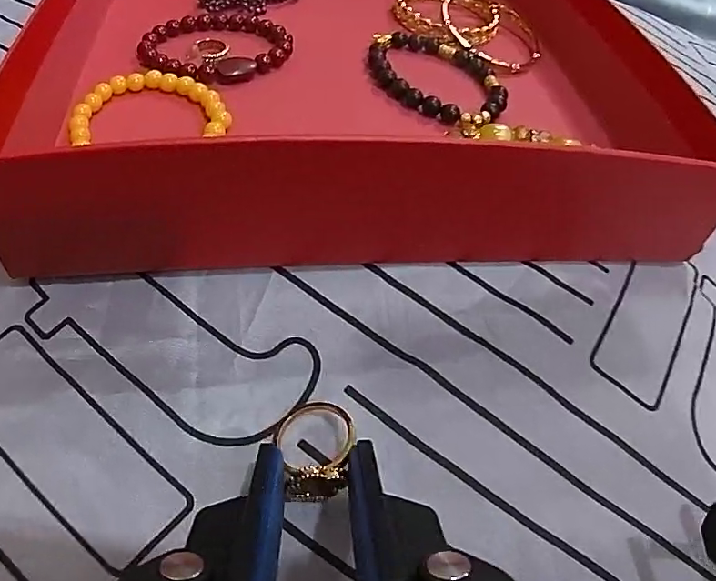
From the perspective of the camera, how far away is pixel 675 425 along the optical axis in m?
0.152

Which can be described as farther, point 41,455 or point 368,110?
point 368,110

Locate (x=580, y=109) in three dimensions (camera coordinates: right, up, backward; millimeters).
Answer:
(107, 86, -242)

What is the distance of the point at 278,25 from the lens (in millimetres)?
234

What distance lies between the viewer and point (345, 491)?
0.129 m

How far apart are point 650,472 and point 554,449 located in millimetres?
34

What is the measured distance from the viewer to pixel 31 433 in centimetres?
12.3

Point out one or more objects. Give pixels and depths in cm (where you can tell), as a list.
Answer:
- dark red bead bracelet (214, 41)
- red box (349, 204): 14.2 cm
- yellow bead bracelet (150, 100)
- gold ring (313, 437)

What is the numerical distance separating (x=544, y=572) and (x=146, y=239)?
0.444 feet

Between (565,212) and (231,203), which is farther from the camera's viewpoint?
(565,212)

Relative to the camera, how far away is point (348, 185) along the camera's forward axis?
0.136m

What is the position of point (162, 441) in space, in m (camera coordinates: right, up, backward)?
(-0.048, -0.037, -0.129)

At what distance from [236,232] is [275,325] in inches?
1.09

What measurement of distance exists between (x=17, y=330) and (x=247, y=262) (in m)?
0.071

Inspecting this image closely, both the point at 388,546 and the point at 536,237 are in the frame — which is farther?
the point at 536,237

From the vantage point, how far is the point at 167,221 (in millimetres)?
136

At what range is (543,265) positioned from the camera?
0.585ft

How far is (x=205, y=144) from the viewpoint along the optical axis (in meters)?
0.117
